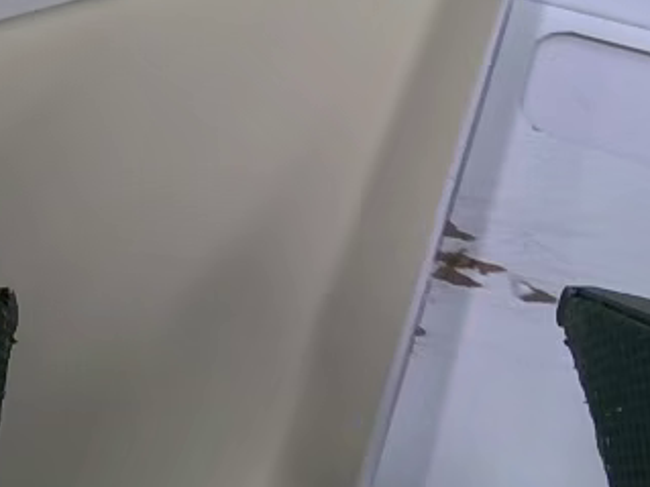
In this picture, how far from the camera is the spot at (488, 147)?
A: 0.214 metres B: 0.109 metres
A: 0.214 metres
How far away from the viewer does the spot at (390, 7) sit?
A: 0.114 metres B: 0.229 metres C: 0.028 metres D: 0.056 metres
B: 0.229 metres
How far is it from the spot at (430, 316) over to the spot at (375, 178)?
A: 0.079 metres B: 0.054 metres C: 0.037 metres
C: 0.037 metres
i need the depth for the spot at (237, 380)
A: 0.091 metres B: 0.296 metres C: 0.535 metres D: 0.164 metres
D: 0.164 metres
